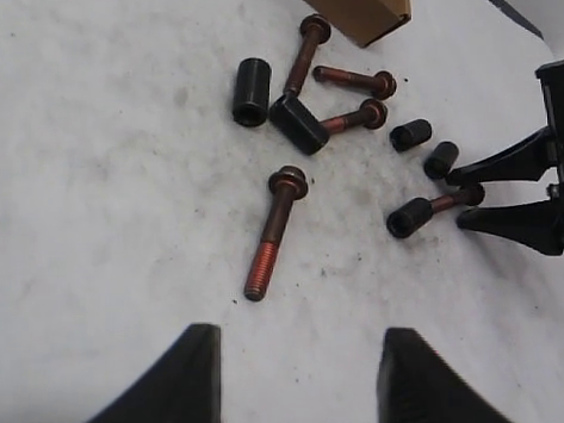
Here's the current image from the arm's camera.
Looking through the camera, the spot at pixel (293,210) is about 30 centimetres away.
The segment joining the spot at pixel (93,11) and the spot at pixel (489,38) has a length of 53 centimetres.
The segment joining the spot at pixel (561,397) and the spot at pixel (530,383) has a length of 4 centimetres.
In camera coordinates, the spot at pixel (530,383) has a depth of 40 centimetres.
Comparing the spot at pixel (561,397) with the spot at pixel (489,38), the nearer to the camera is the spot at pixel (561,397).
